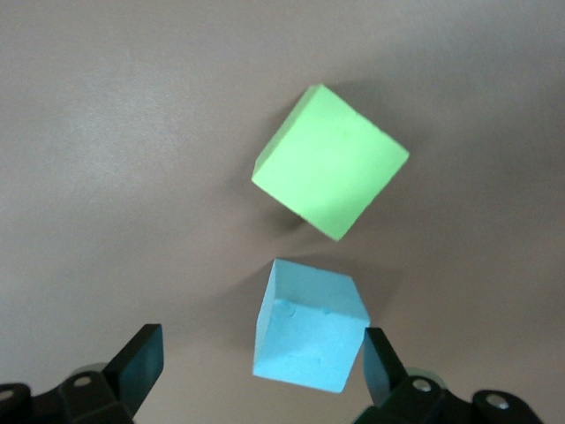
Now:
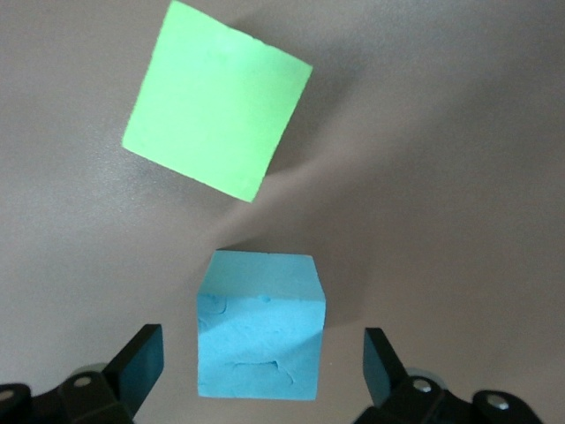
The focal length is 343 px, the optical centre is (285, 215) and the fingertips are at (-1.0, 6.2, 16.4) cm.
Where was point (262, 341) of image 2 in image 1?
[313, 342]
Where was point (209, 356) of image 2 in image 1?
[271, 345]
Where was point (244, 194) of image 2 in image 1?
[334, 234]
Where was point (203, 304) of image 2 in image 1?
[278, 307]
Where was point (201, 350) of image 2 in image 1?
[266, 340]
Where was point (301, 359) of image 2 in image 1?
[340, 360]
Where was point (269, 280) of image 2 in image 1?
[324, 295]
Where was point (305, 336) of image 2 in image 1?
[347, 345]
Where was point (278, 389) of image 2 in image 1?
[315, 379]
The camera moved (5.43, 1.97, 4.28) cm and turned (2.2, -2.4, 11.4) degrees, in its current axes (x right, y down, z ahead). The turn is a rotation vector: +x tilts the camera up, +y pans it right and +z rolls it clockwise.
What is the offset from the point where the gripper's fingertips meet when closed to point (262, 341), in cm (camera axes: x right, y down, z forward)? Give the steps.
Match in image 1: (313, 342)
Lens distortion: small
Corrected for the turn = (313, 342) rotated by (-2.2, 2.4, -11.4) degrees = (354, 348)
Disparity in x = 354 - 262 = 92 px
Pixels from centre = 354 - 285 = 69 px
Depth = (focal length × move right - pixels from centre × move ahead) / disparity = (343 × 5.43 - 69 × 4.28) / 92 = (1862.49 - 295.32) / 92 = 1567.17 / 92 = 17.0 cm
Right of the camera = (x - centre x) × depth / focal length = (262 - 285) × 17.0 / 343 = -1.1 cm
Down from the camera = (y - centre y) × depth / focal length = (341 - 215) × 17.0 / 343 = 6.2 cm
From the fingertips = (right, down, depth) - fingertips = (-1.1, 6.2, 17.0) - (-1.0, 6.2, 16.4) = (-0.1, 0.0, 0.6) cm
Between the fingers? maybe
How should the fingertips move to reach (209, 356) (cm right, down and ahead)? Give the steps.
Match in image 1: (271, 345)
Lens distortion: small
Corrected for the turn = (271, 345) rotated by (-2.2, 2.4, -11.4) degrees = (313, 359)
Disparity in x = 313 - 209 = 104 px
Pixels from centre = 313 - 285 = 28 px
Depth = (focal length × move right - pixels from centre × move ahead) / disparity = (343 × 5.43 - 28 × 4.28) / 104 = (1862.49 - 119.84) / 104 = 1742.65 / 104 = 16.8 cm
Right of the camera = (x - centre x) × depth / focal length = (209 - 285) × 16.8 / 343 = -3.7 cm
Down from the camera = (y - centre y) × depth / focal length = (356 - 215) × 16.8 / 343 = 6.9 cm
From the fingertips = (right, down, depth) - fingertips = (-3.7, 6.9, 16.8) - (-1.0, 6.2, 16.4) = (-2.7, 0.7, 0.4) cm
Between the fingers? maybe
